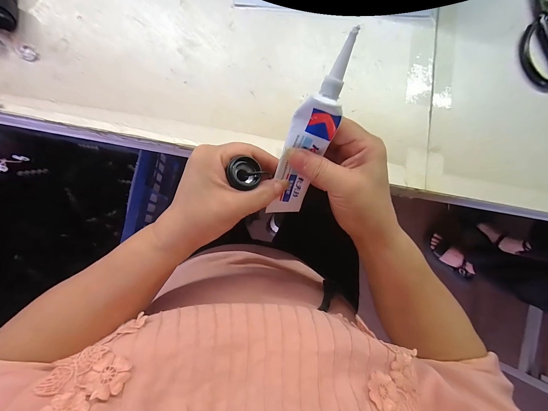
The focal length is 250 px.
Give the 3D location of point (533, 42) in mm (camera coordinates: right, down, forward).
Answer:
(322, -203, 304)

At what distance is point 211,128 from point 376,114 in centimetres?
18.7

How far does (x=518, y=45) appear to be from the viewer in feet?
1.007

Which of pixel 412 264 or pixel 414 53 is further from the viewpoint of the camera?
pixel 414 53

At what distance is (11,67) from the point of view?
248 millimetres

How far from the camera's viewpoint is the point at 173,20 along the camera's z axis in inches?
10.70

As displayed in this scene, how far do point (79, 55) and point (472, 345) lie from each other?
0.517 metres

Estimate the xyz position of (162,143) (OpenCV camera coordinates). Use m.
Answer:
(-0.116, -0.065, 0.256)

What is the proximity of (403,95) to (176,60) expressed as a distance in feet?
0.851

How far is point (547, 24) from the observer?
0.307 meters

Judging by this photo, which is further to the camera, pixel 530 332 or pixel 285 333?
pixel 530 332

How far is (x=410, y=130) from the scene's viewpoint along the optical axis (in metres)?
0.279

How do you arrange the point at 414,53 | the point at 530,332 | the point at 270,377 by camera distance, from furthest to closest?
the point at 530,332 > the point at 414,53 > the point at 270,377

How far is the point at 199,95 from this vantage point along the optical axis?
26.2 centimetres

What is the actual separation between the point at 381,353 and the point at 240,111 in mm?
262

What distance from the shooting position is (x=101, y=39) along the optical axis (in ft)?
0.862

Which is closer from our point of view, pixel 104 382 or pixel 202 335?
pixel 104 382

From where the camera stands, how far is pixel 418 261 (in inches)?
9.23

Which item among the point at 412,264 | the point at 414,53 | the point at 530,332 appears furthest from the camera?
the point at 530,332

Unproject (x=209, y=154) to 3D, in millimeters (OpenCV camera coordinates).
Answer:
(-51, -41, 195)

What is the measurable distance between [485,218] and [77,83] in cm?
131.3

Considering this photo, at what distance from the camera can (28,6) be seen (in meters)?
0.260

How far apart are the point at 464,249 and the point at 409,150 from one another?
1105 mm
